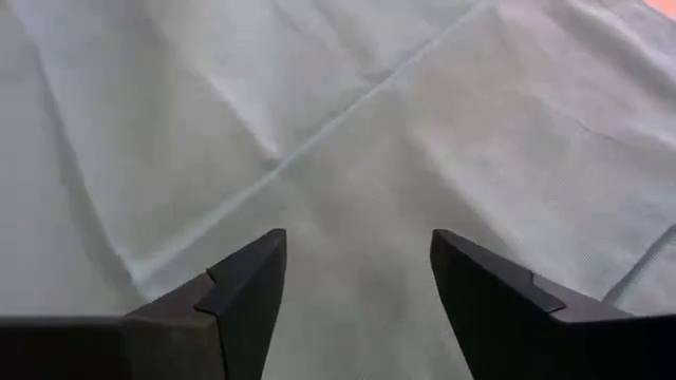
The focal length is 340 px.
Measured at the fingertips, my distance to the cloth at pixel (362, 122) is 2.4 in.
